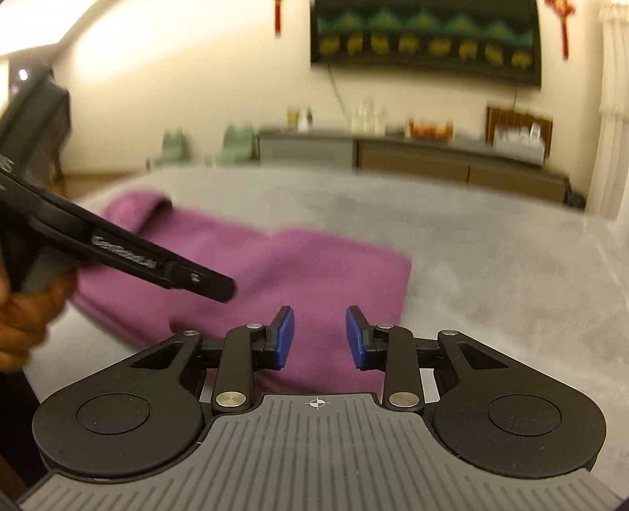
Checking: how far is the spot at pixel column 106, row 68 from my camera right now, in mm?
2246 millimetres
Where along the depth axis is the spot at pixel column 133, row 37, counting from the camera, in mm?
1950 millimetres
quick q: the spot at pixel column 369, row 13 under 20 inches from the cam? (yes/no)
No
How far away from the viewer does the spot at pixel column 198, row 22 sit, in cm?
175.2 centimetres
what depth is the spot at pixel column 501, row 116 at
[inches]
55.6 inches
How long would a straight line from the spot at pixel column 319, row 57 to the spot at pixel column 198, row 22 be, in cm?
125.8 centimetres
